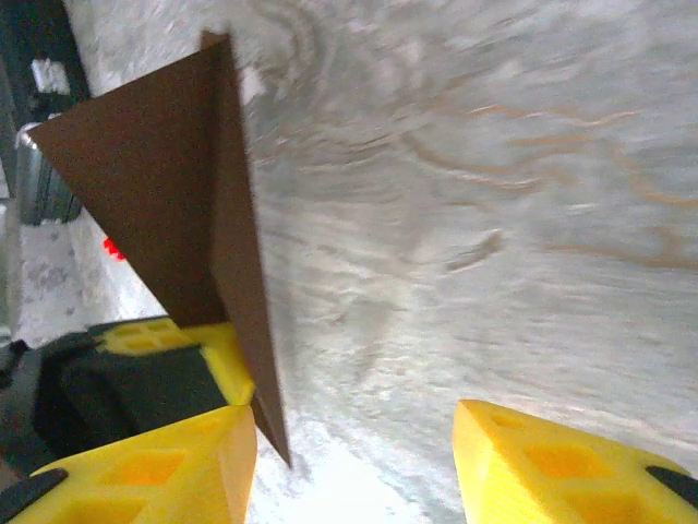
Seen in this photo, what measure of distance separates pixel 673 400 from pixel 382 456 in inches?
4.78

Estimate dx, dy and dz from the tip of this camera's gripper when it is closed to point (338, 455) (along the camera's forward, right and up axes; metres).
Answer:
(0.124, -0.007, -0.064)

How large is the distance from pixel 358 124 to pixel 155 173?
3.11 inches

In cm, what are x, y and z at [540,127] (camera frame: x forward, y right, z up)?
(11.9, 5.4, 3.8)

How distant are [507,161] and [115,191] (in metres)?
0.135

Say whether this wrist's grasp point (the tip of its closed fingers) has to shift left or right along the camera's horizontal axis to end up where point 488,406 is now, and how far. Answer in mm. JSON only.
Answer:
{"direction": "right", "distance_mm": 27}

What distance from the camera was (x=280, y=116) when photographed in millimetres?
205

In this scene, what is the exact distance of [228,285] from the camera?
0.567ft

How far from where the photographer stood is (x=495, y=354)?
0.142 metres

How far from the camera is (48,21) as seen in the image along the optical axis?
1.357 feet

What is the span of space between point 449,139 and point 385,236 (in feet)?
0.150

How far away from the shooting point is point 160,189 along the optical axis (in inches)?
6.25

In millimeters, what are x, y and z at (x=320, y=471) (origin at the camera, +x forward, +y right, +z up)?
(233, -17, -115)

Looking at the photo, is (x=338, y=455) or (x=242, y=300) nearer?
(x=242, y=300)

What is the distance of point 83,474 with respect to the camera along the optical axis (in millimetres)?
64

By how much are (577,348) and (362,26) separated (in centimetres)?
13.4

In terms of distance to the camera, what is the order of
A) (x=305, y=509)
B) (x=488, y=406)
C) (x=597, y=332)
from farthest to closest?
(x=305, y=509) > (x=597, y=332) > (x=488, y=406)

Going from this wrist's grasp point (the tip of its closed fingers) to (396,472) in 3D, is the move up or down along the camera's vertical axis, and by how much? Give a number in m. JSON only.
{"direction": "down", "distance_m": 0.057}

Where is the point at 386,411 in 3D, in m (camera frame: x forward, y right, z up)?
(0.186, 0.016, -0.065)

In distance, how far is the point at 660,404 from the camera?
109 mm

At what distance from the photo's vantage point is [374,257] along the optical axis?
0.576ft

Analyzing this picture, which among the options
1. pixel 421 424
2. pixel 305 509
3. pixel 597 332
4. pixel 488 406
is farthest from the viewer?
pixel 305 509

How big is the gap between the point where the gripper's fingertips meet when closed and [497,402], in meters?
0.072

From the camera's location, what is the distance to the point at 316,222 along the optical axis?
199mm

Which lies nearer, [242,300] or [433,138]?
[433,138]

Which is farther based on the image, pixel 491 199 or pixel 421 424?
pixel 421 424

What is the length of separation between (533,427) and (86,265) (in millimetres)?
627
